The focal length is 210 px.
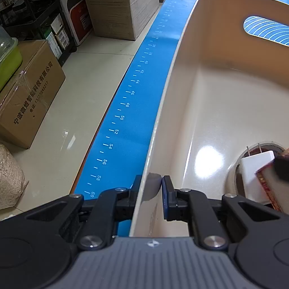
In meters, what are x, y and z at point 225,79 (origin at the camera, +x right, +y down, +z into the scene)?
(0.109, -0.087, 0.259)

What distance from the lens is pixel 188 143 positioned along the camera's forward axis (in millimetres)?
225

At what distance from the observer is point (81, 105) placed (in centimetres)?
80.5

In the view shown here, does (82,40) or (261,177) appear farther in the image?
(82,40)

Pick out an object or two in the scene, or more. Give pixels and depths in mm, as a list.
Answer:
- white charger [250,170]: 169 mm

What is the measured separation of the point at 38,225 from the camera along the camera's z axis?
65 millimetres

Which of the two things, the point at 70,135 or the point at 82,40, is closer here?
the point at 70,135

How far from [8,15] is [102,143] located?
876mm

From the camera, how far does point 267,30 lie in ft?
1.011

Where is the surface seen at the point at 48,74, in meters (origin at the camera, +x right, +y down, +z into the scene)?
(-0.390, -0.276, 0.754)

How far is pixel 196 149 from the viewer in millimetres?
222

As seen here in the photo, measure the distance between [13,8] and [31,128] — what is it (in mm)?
532

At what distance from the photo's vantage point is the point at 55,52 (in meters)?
0.835

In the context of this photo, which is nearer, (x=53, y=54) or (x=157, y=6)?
(x=53, y=54)

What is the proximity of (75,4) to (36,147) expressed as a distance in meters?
0.670

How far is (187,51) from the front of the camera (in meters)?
0.161

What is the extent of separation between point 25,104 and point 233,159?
0.714 meters

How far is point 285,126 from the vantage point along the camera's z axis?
22.3 centimetres
